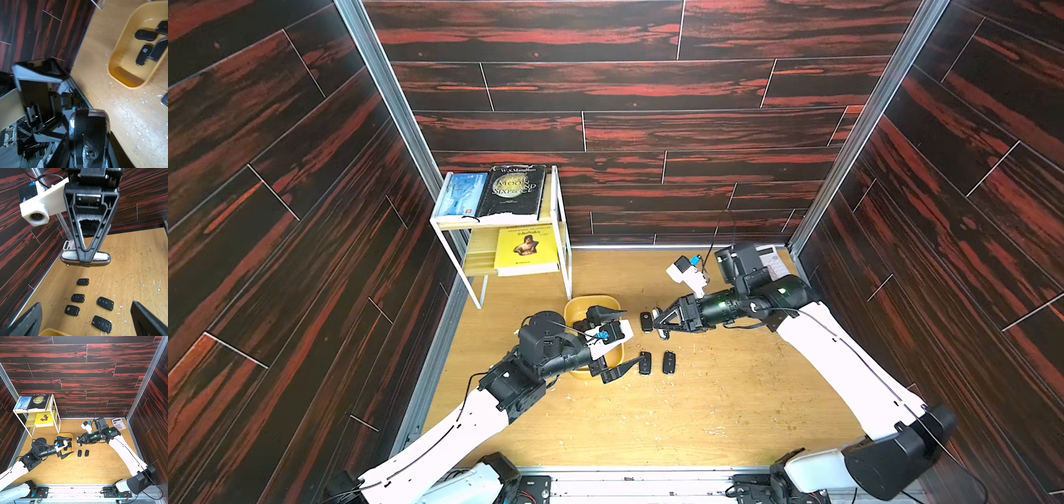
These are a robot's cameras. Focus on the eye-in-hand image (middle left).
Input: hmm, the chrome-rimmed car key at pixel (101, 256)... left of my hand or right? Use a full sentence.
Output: With the gripper as reference, the chrome-rimmed car key at pixel (101, 256) sits to the right.
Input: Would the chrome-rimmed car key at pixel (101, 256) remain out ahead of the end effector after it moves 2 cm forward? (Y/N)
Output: Y
